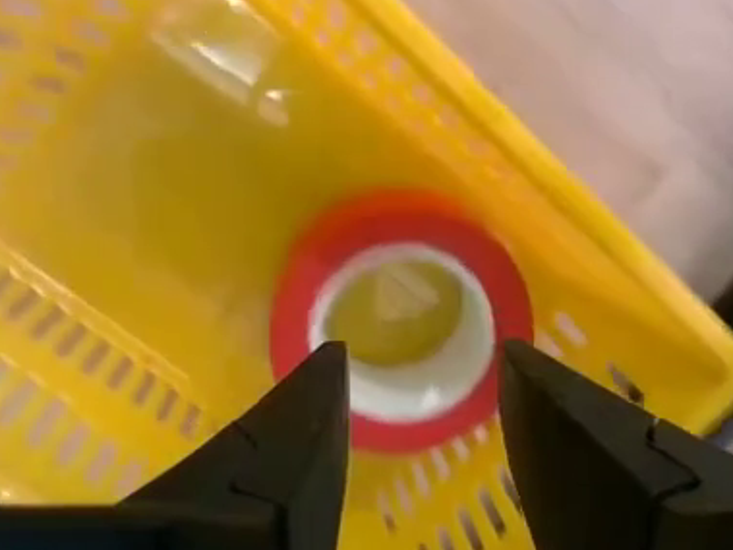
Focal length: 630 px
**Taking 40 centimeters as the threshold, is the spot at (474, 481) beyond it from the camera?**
No.

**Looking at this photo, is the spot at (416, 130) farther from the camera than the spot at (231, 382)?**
No.

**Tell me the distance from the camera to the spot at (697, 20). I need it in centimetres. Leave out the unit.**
15.5

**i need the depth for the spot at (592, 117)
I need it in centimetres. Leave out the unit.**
16.1

